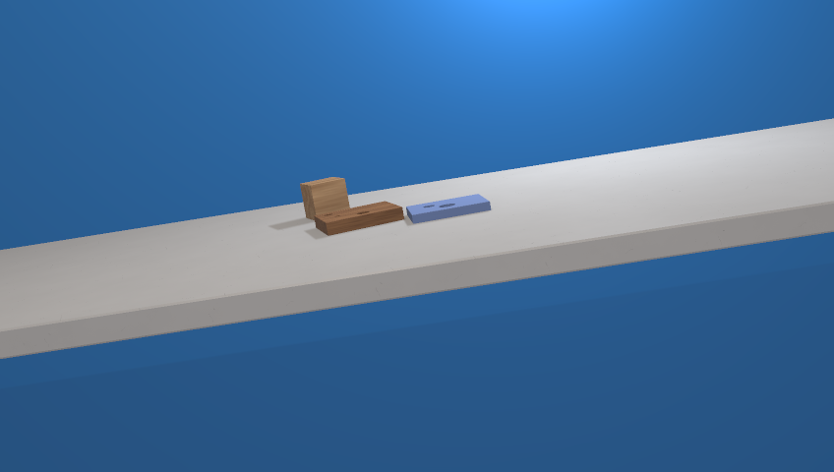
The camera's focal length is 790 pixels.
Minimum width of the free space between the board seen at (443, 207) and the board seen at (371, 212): 7 millimeters
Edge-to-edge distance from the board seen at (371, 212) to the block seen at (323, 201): 53 millimeters
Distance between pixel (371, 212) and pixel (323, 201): 137 millimeters
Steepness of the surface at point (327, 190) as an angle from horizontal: 90 deg
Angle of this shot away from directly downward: 79 deg
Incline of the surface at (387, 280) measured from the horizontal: 90 deg
